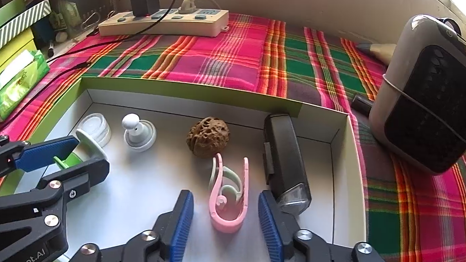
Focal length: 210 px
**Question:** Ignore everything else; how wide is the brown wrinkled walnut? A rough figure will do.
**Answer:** Around 3 centimetres

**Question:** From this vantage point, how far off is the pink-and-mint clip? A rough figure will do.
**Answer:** Around 11 centimetres

